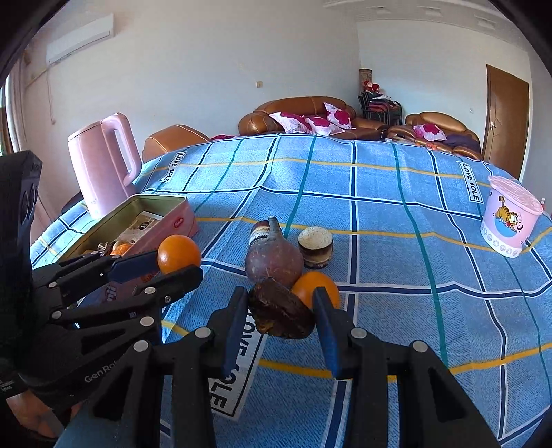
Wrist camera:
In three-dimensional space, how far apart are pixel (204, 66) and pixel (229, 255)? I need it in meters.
It's about 2.566 meters.
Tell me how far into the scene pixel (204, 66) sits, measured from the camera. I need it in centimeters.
I'd estimate 169.5 centimeters.
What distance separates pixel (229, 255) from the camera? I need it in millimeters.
Roughly 217 millimeters.
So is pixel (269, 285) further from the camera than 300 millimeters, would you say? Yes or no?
No.
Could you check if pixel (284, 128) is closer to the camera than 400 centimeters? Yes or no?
Yes.
